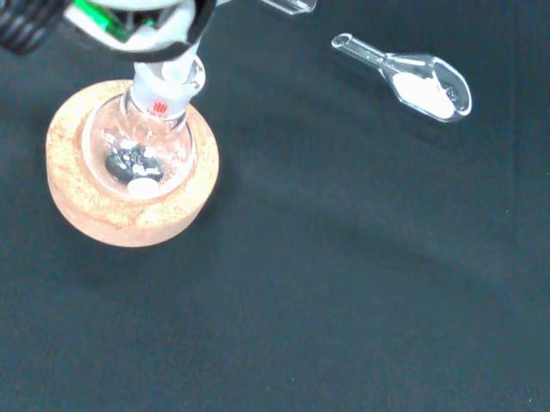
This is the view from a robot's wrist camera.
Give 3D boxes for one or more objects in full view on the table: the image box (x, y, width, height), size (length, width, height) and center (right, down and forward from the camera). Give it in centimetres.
clear glass piece: [82, 89, 112, 111], [4.9, 3.4, 6.3], [-6.4, -2.0, 24.3] cm

